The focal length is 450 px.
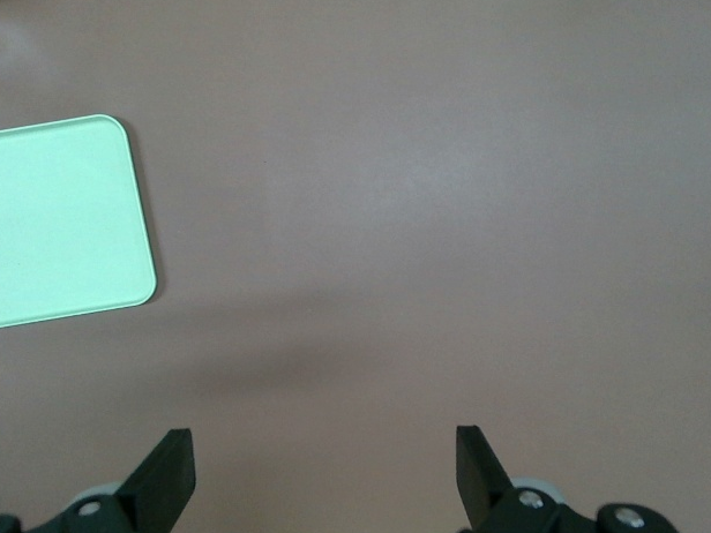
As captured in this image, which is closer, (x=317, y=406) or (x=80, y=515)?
(x=80, y=515)

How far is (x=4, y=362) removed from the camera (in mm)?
642

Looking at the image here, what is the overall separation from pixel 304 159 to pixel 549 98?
1.144 feet

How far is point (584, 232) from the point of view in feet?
2.061

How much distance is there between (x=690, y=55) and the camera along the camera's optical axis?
0.607 meters

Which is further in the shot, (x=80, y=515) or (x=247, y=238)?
(x=247, y=238)

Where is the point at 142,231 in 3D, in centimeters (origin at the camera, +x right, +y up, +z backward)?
(-29.9, 4.9, -62.4)

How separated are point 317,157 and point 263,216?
0.111m

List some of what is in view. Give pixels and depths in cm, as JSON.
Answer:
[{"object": "tray", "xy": [64, 217], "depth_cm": 62.2}]

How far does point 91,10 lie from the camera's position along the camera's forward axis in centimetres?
60.1

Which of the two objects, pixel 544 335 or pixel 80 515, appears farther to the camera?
pixel 544 335

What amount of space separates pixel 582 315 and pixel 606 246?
0.341 ft

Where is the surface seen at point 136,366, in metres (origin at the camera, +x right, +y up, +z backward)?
(-0.317, -0.145, -0.643)

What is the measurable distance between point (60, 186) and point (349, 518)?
0.637m

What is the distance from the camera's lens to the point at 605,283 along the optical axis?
2.081 feet

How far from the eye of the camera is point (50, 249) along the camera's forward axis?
625 mm

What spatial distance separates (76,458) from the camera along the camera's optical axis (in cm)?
65.3

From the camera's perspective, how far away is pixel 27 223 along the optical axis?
2.038ft
